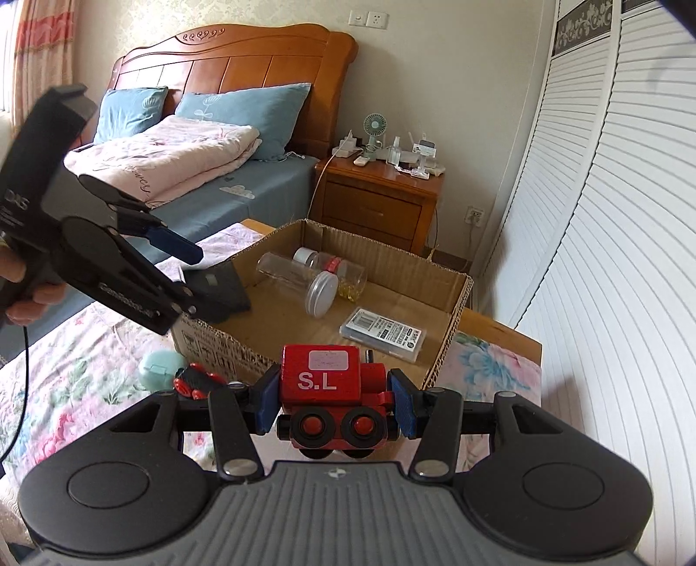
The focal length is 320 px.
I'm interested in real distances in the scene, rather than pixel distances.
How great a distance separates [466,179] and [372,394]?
1.462 metres

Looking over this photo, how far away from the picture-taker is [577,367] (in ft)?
1.335

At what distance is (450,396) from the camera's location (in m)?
0.087

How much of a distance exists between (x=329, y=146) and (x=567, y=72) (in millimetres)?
997

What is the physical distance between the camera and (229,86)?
1.247 meters

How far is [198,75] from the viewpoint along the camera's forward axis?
1.266 metres

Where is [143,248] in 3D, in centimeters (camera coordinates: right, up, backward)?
(-43.4, 11.1, -62.2)

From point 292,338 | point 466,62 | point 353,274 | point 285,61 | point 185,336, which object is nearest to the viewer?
point 185,336

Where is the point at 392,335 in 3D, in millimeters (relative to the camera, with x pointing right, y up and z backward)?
(56, -39, -342)

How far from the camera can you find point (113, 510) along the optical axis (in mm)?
36

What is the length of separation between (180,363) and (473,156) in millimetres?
1419

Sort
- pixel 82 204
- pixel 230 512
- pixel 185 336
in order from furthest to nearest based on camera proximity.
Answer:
pixel 185 336, pixel 82 204, pixel 230 512

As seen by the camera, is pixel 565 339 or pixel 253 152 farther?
pixel 253 152

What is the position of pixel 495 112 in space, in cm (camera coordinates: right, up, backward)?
(67.2, 80.5, -111.1)

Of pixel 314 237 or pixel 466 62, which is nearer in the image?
pixel 314 237

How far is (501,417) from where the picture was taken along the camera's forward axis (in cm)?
7.4

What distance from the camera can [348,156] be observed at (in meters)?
1.242

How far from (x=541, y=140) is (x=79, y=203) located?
130.6 cm

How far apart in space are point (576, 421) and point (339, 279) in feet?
1.320

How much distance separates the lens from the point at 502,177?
126.7 cm

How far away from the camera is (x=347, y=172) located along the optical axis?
3.667 feet

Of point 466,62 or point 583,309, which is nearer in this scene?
point 583,309

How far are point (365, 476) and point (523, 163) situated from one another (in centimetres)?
145.1
